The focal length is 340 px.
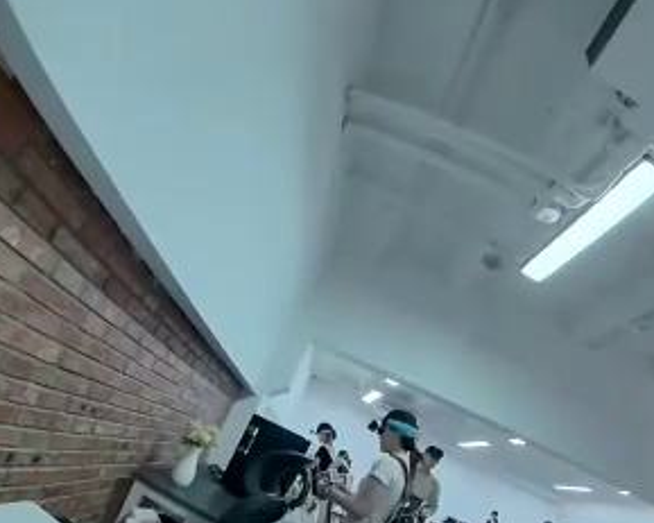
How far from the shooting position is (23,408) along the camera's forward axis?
0.596 metres

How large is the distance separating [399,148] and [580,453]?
10.648 feet

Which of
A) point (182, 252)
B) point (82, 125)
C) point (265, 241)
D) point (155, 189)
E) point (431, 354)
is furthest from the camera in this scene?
point (431, 354)

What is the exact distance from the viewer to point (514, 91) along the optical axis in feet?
5.900

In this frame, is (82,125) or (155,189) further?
(155,189)

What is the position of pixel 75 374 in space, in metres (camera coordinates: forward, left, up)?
(0.768, 0.695, -0.270)

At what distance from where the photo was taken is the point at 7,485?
53.6 cm

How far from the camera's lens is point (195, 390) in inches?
64.69

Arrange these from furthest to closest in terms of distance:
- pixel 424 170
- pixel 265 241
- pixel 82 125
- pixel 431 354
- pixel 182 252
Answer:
pixel 431 354 > pixel 424 170 > pixel 265 241 > pixel 182 252 > pixel 82 125

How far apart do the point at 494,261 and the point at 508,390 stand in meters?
1.380

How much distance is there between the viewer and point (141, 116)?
0.603 m

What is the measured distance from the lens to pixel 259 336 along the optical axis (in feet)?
6.602

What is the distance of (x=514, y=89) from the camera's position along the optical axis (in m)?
1.788

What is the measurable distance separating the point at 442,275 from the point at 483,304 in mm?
506

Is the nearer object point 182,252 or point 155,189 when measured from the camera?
point 155,189

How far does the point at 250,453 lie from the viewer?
163.5 cm

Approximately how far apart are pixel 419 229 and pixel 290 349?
151.0 cm

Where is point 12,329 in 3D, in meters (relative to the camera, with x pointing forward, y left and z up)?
(0.551, 0.657, -0.095)

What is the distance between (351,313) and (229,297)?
1.861 m

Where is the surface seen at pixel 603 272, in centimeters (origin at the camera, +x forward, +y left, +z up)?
(241.8, -224.2, 4.2)

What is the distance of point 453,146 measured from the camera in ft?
5.519

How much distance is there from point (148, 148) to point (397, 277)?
111.61 inches

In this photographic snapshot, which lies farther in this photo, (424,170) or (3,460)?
(424,170)
